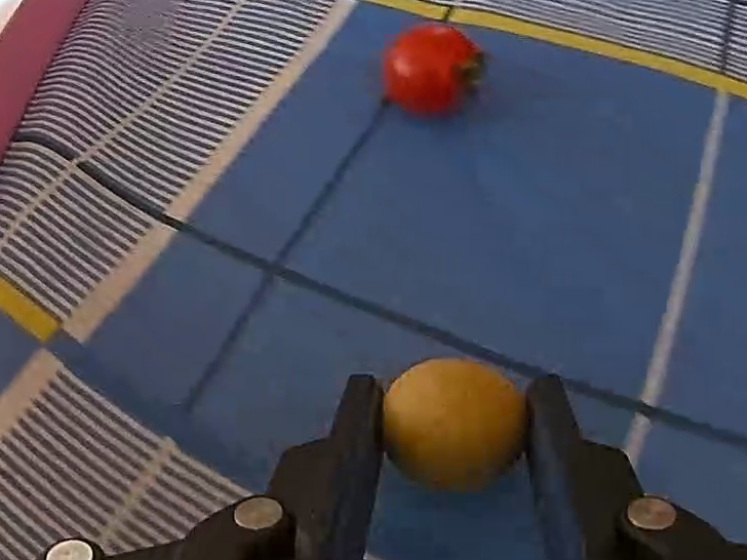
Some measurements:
The width of the red tomato at column 434, row 66 is 0.027 m.
The picture puts the red tomato at column 434, row 66 at a depth of 0.171 m.
The distance separating the red tomato at column 434, row 66 and the small yellow fruit at column 451, row 417 is roughly 0.101 m.
